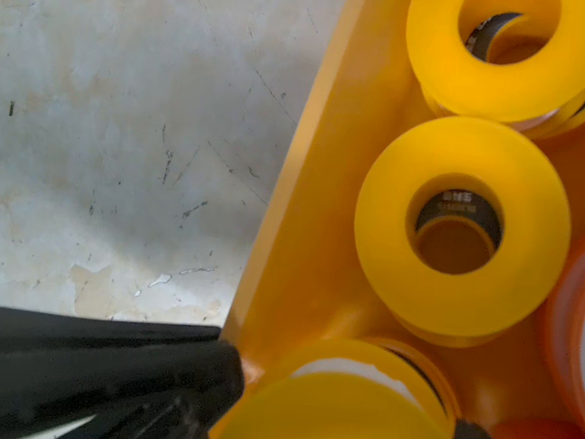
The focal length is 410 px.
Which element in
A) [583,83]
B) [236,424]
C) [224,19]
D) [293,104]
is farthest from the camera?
[224,19]

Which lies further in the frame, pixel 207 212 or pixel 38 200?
pixel 38 200

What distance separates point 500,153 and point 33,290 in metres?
0.26

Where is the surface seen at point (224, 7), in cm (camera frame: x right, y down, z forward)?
(-3.4, -10.2, 21.1)

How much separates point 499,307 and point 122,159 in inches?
7.90

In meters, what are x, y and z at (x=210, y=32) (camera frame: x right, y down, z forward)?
(-0.042, -0.091, 0.213)

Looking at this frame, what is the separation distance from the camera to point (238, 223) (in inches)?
7.65

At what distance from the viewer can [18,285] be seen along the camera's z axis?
25.1 cm

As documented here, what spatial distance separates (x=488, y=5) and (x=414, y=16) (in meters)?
0.03

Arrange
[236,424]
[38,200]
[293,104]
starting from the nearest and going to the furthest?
[236,424], [293,104], [38,200]

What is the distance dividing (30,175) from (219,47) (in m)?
0.14

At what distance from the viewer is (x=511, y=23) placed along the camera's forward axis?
4.82 inches

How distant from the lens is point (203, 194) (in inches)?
8.04

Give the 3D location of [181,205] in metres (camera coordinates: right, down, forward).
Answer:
(-0.055, -0.007, 0.209)

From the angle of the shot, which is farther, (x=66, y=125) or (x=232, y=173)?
(x=66, y=125)

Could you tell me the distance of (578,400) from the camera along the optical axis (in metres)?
0.09

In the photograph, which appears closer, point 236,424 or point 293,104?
point 236,424

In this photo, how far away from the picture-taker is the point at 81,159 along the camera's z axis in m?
0.24

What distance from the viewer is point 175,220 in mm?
209

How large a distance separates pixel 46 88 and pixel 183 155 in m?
0.12

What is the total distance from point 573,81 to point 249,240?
13.5 cm

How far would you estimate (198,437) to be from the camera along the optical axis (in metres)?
0.09

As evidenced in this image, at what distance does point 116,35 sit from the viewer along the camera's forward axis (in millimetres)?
240
